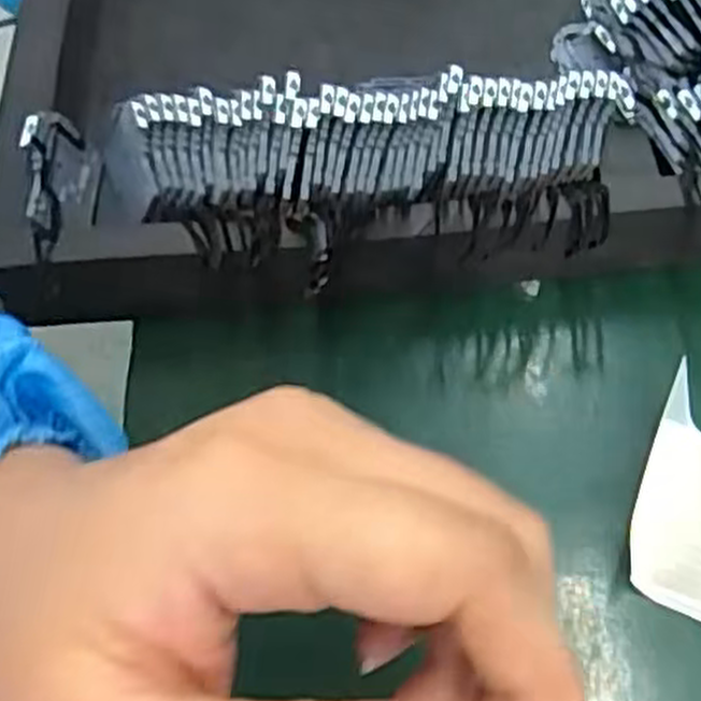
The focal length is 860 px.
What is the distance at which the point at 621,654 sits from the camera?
0.253 meters

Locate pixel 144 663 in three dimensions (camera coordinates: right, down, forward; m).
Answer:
(-0.032, 0.051, 0.155)

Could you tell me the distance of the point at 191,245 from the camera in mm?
294

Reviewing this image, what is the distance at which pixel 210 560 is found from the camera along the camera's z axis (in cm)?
14.7

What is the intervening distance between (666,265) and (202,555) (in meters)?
0.219

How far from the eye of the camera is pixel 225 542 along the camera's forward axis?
0.481ft

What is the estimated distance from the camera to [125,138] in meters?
0.326

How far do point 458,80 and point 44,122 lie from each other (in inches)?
5.65

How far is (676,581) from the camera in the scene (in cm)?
25.1

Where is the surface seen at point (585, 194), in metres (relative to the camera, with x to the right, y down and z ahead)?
(0.078, -0.052, 0.273)

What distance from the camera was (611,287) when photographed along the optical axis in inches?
12.07

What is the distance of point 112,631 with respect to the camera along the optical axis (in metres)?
0.152

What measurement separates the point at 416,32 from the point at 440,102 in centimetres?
8.1

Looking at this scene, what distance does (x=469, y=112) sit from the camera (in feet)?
0.959

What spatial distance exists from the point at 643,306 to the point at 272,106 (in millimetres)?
151

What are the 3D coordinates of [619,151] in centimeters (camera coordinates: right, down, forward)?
(9.4, -7.0, 28.5)

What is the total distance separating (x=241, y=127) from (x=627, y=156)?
0.135 meters

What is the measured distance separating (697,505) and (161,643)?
17.6cm
